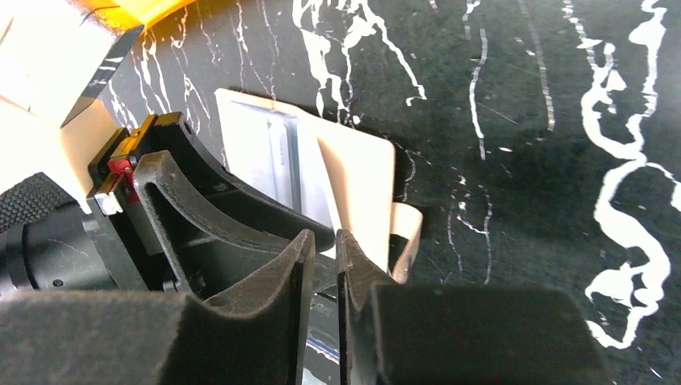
Camera distance of the point at (60,219)? Use meters. -> 0.149
Can you tell how far the point at (388,143) is from the camera? Use meters. -> 0.185
Is the separation between the point at (598,65) and the camera under 0.085m? -> No
Distance from the point at (388,143) to the point at (551,48)? Use meters. -> 0.083
